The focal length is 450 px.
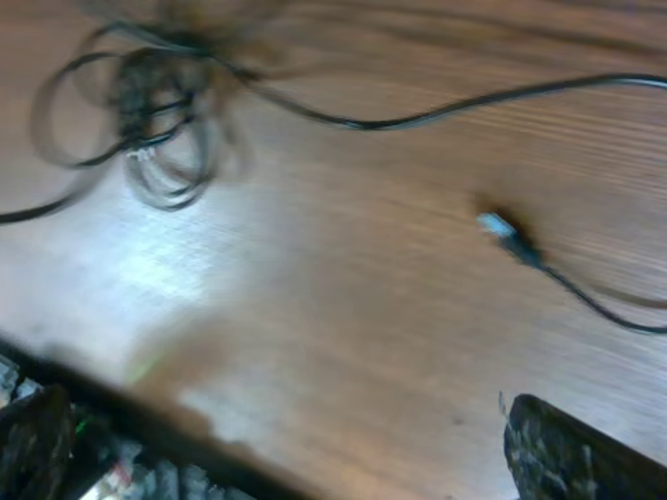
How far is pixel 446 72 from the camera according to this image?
0.192 m

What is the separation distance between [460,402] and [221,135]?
19.8 centimetres

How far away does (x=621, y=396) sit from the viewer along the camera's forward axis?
0.221 metres

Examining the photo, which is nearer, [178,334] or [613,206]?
[613,206]

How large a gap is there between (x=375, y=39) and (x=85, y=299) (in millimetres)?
307

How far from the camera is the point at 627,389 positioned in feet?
0.716

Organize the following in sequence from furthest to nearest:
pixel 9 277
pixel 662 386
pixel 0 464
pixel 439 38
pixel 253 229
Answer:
pixel 9 277 → pixel 253 229 → pixel 662 386 → pixel 439 38 → pixel 0 464

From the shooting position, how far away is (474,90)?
19.1 centimetres

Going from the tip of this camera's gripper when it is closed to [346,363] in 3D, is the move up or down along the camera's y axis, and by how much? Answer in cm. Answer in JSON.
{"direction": "down", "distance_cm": 3.4}

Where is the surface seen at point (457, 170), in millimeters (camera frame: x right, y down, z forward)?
(55, -36, 207)

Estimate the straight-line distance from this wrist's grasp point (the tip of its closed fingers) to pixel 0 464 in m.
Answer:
0.052

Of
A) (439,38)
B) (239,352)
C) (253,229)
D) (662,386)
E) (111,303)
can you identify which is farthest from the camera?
(111,303)

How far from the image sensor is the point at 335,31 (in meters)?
0.202

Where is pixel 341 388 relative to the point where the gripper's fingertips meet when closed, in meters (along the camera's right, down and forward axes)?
(0.013, 0.053, 0.192)

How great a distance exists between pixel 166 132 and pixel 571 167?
0.210 meters

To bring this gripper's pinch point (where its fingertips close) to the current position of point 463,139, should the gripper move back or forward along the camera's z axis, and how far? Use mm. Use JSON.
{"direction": "forward", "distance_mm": 106}

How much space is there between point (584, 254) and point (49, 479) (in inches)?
8.07

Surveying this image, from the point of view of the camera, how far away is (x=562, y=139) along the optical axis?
0.614ft

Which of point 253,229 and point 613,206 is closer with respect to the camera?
point 613,206

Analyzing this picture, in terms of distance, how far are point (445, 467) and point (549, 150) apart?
0.642 ft

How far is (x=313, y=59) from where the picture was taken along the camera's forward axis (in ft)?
0.690

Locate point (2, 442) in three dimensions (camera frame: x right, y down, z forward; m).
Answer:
(-0.053, 0.031, 0.068)

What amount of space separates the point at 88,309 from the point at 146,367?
0.230 feet

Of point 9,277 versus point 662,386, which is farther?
point 9,277

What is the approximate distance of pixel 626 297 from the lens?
202 mm

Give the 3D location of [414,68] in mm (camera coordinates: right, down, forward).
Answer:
(34, -78, 196)

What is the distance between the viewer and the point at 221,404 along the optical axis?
342mm
